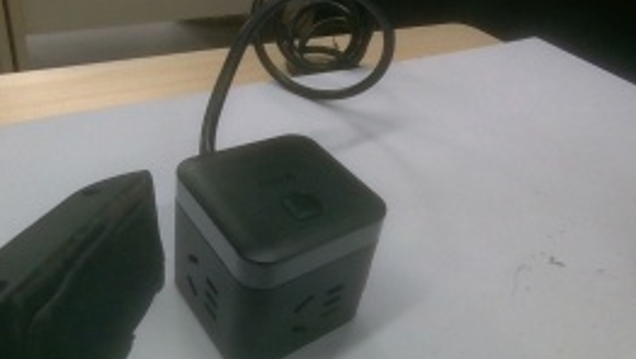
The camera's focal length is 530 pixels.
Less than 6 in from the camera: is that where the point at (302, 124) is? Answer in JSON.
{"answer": false}

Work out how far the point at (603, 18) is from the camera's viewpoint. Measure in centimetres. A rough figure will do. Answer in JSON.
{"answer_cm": 76}

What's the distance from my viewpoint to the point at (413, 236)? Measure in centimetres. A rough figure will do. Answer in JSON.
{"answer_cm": 27}

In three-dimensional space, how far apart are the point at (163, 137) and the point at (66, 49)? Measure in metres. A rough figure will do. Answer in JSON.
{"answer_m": 1.55}

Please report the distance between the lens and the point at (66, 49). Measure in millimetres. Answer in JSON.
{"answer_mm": 1644}

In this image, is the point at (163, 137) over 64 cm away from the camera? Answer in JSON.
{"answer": false}

